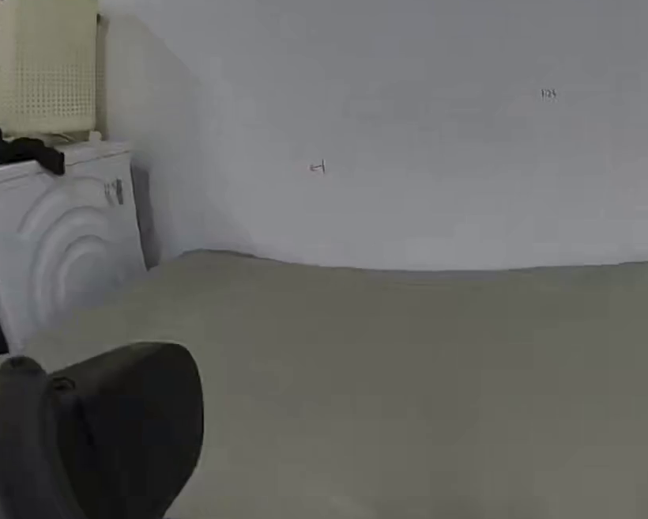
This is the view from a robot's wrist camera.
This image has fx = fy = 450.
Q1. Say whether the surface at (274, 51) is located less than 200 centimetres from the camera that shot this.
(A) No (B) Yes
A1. B

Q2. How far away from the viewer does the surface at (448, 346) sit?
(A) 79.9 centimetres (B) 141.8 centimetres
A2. A

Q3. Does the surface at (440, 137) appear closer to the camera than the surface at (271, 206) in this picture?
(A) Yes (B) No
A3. A

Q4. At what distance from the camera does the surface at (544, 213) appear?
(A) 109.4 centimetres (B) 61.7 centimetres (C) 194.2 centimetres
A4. A

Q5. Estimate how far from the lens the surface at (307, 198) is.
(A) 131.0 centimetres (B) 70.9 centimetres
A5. A

